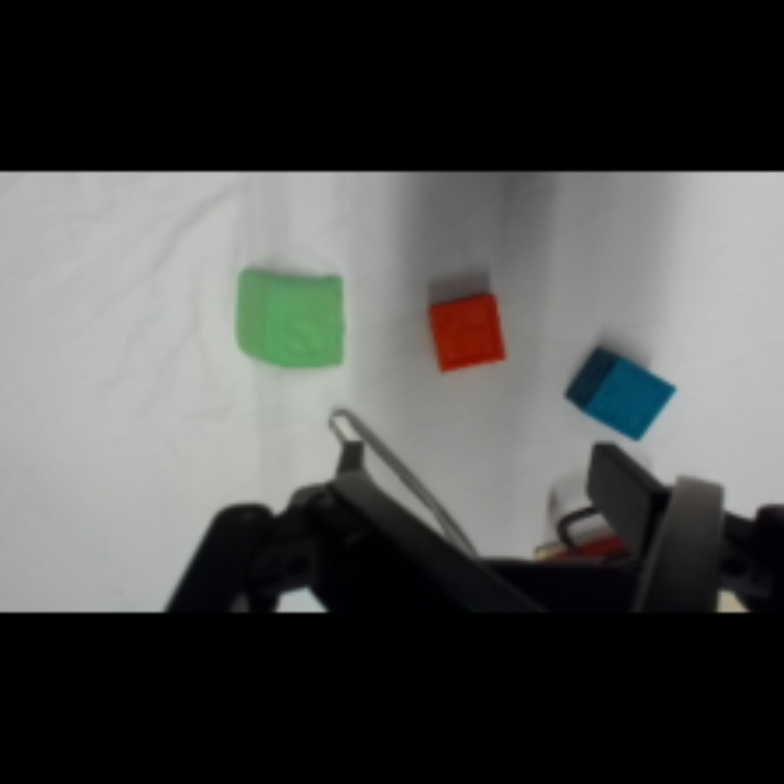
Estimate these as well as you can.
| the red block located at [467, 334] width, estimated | 5.6 centimetres. |
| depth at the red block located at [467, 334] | 36.1 centimetres. |
